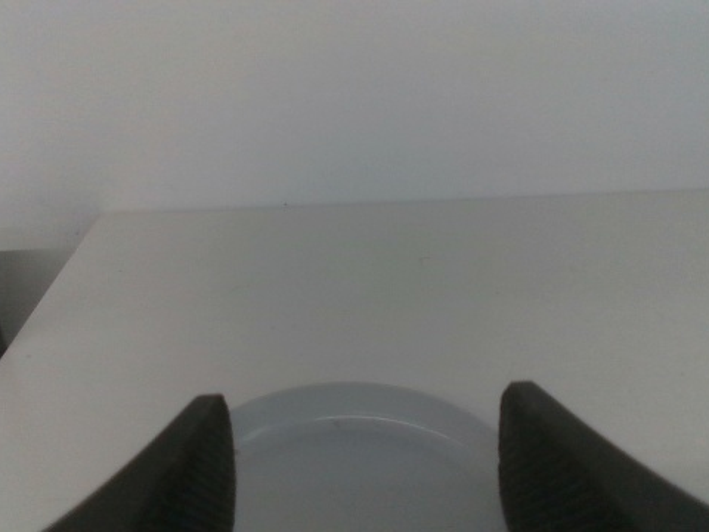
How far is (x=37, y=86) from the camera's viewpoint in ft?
1.90

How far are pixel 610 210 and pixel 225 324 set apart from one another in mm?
374

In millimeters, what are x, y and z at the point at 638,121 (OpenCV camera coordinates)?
(258, -131, 613)

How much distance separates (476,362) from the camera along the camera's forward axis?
416 mm

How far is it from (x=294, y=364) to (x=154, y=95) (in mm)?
302

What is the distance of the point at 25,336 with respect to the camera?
17.99 inches

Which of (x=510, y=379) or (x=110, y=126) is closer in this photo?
(x=510, y=379)

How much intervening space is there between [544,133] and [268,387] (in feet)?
1.21

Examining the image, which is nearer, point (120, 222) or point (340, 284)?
point (340, 284)

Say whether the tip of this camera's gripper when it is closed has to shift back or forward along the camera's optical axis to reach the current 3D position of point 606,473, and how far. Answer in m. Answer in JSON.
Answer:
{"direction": "back", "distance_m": 0.034}

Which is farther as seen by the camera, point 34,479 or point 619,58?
point 619,58

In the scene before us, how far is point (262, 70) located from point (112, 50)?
0.411ft

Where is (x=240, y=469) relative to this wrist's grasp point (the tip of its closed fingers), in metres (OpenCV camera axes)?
(-0.061, 0.072, 0.221)

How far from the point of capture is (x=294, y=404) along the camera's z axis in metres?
0.38

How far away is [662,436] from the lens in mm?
356

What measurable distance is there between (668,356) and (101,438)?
339 millimetres

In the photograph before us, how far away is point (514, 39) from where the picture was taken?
574 mm

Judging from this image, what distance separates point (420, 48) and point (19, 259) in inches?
16.98

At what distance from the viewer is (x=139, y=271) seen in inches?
21.20

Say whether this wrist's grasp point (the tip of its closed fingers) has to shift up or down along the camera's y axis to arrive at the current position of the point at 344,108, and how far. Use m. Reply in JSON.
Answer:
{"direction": "up", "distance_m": 0.172}

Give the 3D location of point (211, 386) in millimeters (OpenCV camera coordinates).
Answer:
(-85, 72, 400)

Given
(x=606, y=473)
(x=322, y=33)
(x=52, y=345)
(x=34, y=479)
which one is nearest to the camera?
(x=606, y=473)

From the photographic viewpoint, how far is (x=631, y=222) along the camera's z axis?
23.53 inches

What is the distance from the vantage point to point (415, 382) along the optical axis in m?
0.40

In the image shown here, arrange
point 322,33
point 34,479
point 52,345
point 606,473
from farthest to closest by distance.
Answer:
point 322,33 > point 52,345 > point 34,479 > point 606,473

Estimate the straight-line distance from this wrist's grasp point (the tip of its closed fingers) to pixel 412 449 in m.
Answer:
0.24

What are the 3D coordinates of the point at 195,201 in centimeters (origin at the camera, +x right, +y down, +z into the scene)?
(-15.1, -6.1, 63.5)
